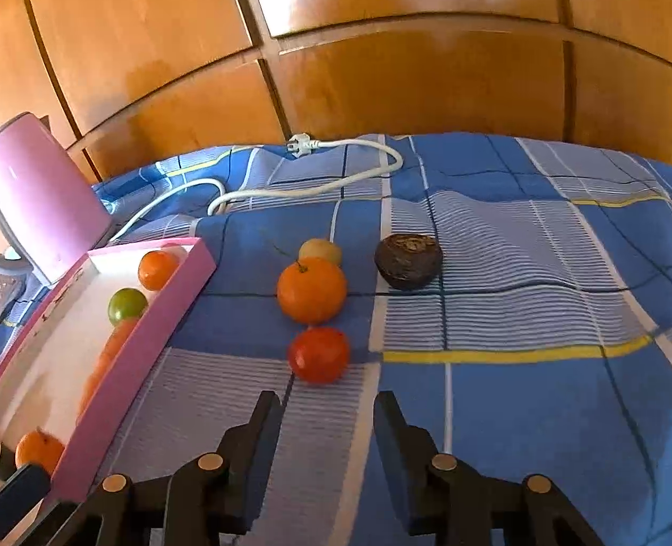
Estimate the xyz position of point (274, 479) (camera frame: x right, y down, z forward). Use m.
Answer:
(-0.027, 0.089, 0.121)

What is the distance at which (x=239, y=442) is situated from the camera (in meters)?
0.080

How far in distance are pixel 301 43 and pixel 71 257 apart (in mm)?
394

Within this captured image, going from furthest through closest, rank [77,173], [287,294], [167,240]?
[77,173], [167,240], [287,294]

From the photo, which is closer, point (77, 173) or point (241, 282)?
point (241, 282)

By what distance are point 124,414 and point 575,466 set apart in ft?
0.791

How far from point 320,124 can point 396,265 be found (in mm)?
294

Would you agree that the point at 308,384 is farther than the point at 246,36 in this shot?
No

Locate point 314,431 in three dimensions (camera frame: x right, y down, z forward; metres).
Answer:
(-0.010, 0.073, 0.138)

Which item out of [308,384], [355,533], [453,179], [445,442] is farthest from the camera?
[453,179]

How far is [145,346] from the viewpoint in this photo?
7.01 inches

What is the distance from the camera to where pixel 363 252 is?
0.229m

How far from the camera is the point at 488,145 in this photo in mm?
322

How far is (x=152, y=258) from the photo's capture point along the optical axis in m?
0.232

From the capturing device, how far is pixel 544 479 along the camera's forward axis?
59mm

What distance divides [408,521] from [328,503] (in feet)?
0.218

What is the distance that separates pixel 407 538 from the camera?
0.299ft

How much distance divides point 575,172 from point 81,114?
0.722 meters

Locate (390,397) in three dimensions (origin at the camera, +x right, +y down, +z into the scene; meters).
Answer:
(0.019, 0.043, 0.106)

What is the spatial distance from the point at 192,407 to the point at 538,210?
0.288 m

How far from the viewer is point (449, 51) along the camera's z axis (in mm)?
312

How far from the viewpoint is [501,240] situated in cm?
21.1
